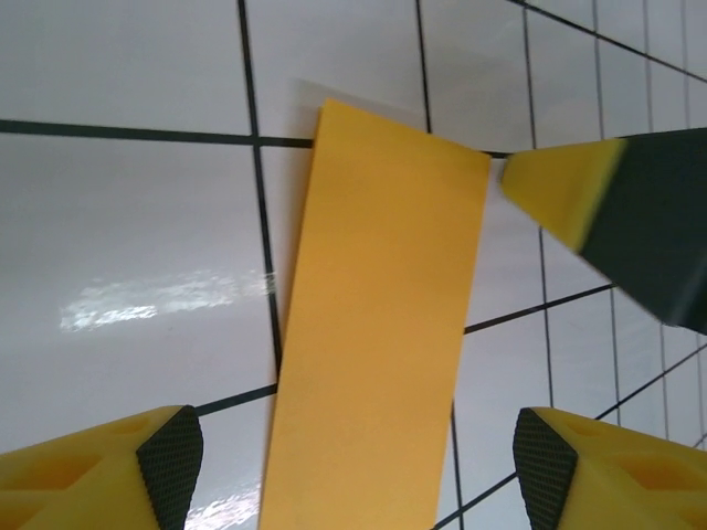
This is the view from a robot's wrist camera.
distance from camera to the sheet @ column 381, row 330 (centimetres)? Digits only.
19.6

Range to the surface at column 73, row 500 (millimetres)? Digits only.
57

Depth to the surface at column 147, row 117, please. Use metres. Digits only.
0.149

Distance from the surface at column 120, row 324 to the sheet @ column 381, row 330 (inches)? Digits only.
4.1

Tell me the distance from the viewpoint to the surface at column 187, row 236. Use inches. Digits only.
6.2

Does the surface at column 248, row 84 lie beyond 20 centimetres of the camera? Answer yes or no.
No

